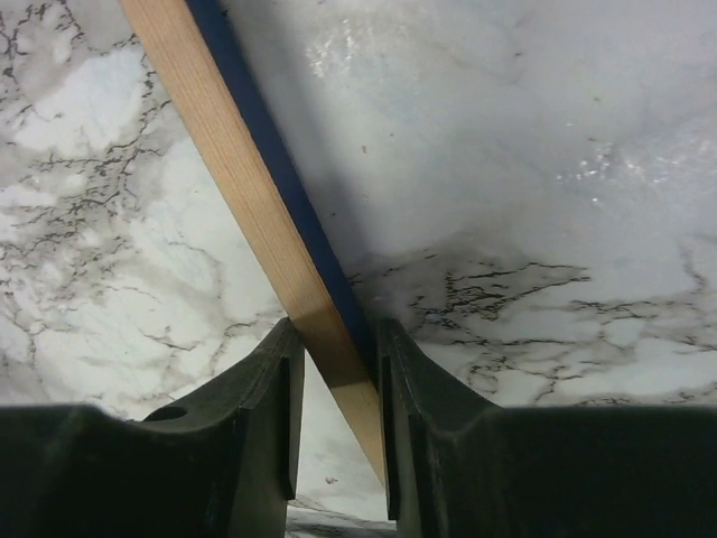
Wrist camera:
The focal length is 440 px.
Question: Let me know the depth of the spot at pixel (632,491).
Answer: Roughly 1 in

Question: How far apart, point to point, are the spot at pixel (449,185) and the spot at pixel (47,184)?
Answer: Roughly 6 in

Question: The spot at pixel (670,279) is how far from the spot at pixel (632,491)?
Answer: Roughly 4 in

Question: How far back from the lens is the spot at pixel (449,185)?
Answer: Roughly 5 in

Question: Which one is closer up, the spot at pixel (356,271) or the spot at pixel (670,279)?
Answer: The spot at pixel (670,279)

